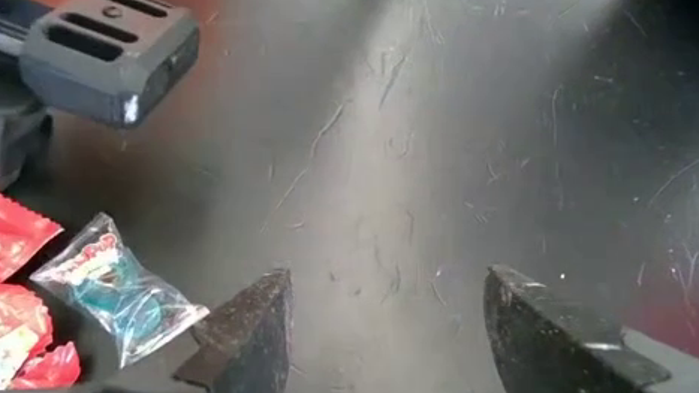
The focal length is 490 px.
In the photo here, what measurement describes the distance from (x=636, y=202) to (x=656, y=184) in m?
0.02

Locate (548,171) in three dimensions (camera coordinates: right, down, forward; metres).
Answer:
(0.107, -0.014, 0.266)

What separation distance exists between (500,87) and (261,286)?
0.752 feet

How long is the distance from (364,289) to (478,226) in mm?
68

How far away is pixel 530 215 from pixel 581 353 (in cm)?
19.1

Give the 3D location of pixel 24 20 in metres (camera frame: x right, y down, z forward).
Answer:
(-0.106, -0.057, 0.157)

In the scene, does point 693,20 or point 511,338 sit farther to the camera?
point 693,20

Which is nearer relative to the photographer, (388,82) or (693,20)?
(388,82)

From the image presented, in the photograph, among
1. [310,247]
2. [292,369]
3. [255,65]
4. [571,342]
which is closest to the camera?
[571,342]

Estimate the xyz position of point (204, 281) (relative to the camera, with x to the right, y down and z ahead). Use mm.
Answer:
(-63, 37, 208)

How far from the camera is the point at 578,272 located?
0.24 meters

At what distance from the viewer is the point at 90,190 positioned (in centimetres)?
21.5

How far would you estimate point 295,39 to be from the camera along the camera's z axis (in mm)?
270

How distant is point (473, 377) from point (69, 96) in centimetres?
19.0

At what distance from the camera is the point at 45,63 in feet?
0.46

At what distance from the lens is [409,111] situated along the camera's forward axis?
264 mm

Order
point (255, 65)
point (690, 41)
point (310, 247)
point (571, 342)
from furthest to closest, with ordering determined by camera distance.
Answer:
point (690, 41) → point (255, 65) → point (310, 247) → point (571, 342)

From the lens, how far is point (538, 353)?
0.08 metres

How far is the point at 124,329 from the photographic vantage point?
0.608ft

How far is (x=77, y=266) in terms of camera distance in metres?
0.19

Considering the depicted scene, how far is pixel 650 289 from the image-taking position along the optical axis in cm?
24.8

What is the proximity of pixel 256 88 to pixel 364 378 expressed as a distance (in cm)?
15.1

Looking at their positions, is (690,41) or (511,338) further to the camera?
(690,41)
